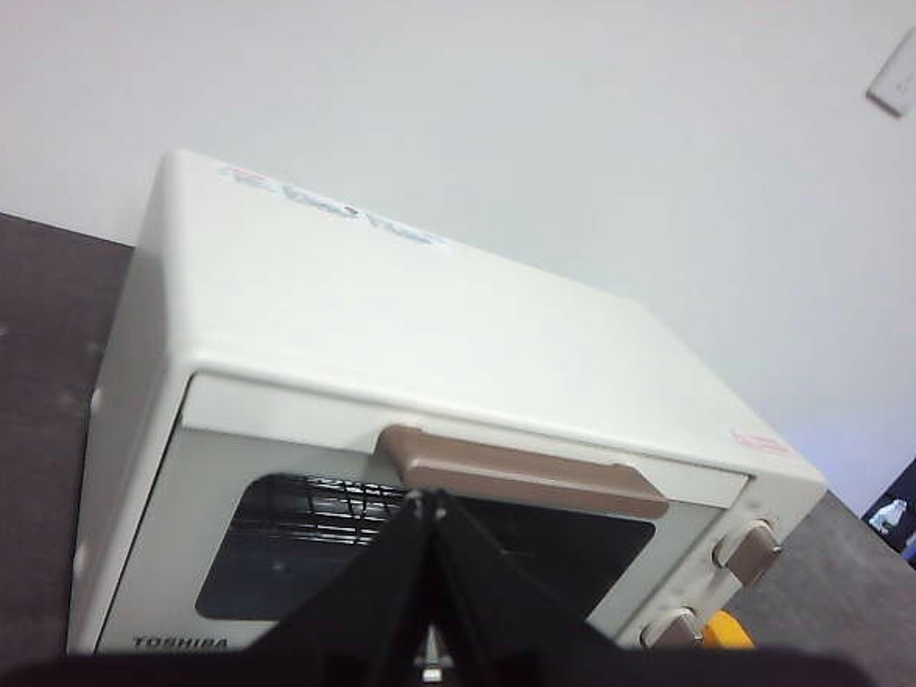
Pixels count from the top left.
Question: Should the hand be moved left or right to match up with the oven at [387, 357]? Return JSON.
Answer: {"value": "left"}

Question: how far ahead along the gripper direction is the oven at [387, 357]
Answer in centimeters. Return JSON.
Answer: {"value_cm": 16.5}

